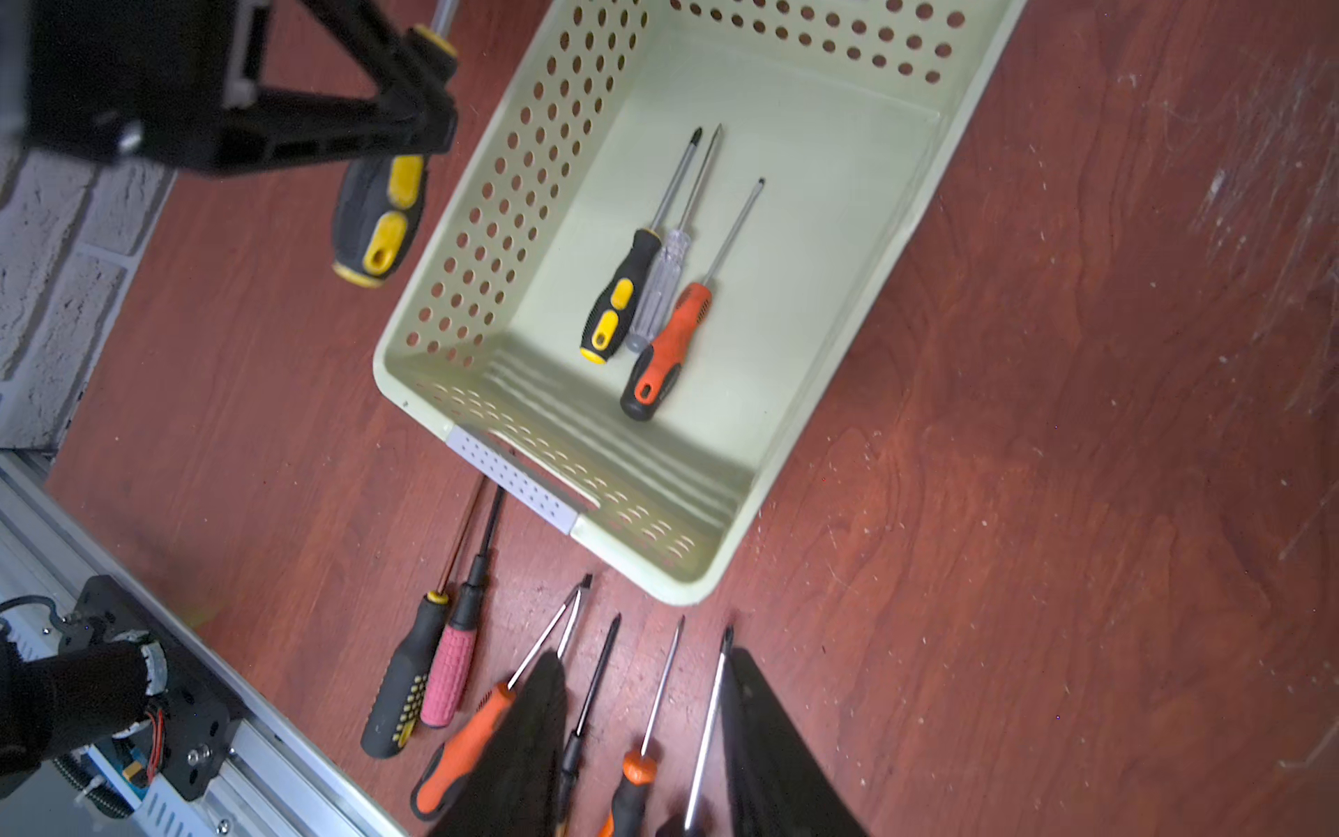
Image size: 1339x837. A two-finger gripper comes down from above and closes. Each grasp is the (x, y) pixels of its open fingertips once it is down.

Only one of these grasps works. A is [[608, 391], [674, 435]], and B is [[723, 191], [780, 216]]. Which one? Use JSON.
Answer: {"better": "A", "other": "slips"}

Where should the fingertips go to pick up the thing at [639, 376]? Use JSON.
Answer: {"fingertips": [[663, 300], [719, 329]]}

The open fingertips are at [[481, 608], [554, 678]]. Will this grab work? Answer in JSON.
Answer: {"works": false, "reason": "slips"}

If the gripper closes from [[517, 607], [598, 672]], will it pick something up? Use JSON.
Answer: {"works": true}

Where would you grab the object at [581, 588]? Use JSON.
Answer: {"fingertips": [[546, 594], [594, 638]]}

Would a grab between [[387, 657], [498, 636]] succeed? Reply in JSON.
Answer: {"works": true}

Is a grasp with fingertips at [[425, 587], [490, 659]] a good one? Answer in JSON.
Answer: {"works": true}

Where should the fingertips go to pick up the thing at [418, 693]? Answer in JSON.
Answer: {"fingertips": [[411, 607], [490, 652]]}

